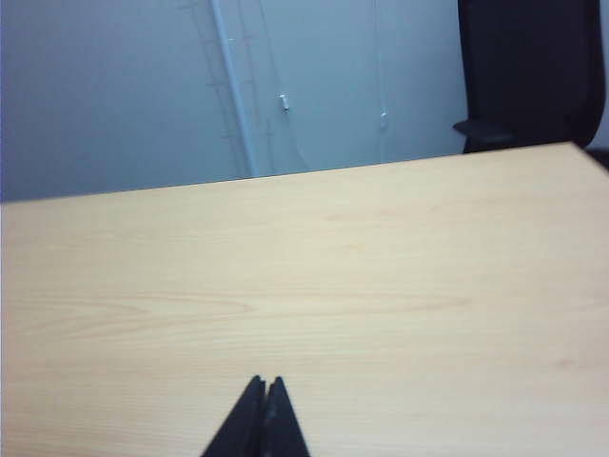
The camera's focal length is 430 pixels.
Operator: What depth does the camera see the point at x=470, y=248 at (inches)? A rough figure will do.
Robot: 17
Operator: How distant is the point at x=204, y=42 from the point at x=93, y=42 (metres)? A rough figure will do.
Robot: 0.46
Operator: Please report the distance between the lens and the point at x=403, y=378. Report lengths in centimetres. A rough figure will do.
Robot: 31
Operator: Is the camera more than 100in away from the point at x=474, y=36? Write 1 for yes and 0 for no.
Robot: 0
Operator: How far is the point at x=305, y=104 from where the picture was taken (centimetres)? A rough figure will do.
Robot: 182
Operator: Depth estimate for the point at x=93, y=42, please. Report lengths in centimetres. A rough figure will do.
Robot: 180
